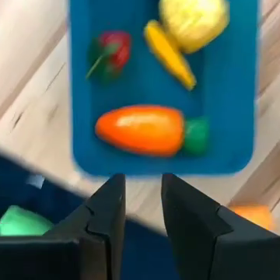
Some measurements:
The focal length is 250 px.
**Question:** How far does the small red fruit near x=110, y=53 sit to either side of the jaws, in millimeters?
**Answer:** left 21 millimeters

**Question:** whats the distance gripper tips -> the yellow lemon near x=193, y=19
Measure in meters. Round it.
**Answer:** 0.13 meters

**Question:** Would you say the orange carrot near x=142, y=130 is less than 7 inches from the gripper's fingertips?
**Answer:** yes

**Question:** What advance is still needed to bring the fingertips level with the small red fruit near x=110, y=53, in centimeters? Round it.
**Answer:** 11 centimeters

